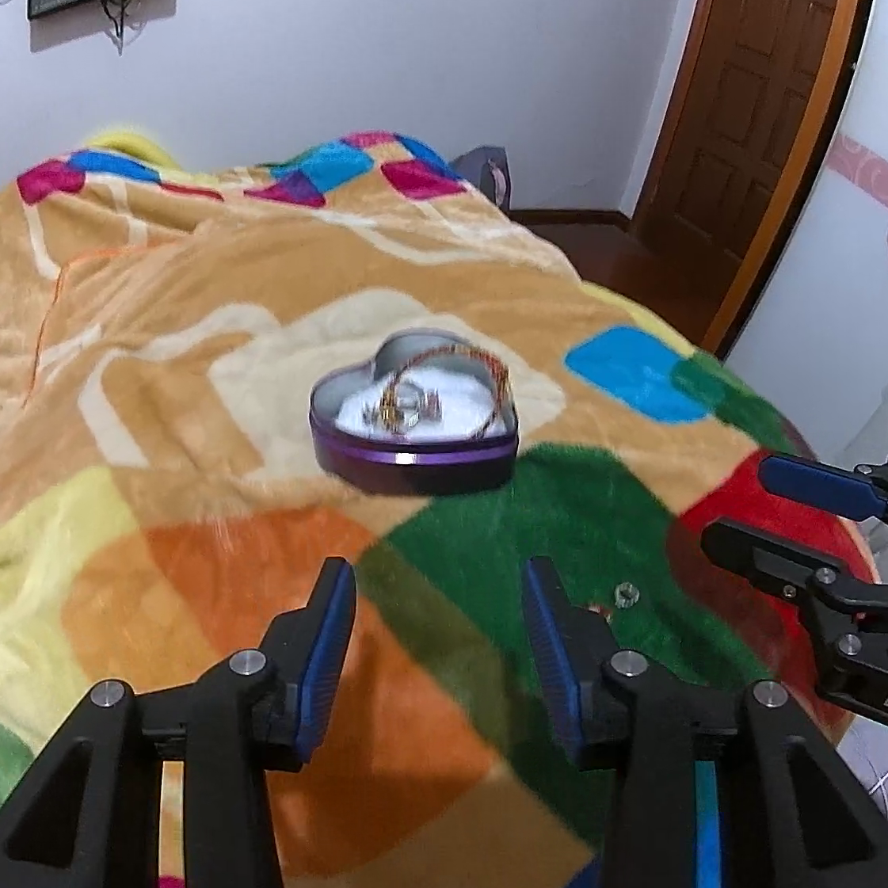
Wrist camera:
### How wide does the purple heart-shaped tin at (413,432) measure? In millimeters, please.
Best guess: 98 millimeters.

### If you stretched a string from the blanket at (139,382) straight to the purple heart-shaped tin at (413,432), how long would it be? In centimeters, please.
Best guess: 16.7 centimeters.

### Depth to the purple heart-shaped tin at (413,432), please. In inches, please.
I'd estimate 9.1 inches.

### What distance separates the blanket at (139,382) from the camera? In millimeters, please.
Around 243 millimeters.

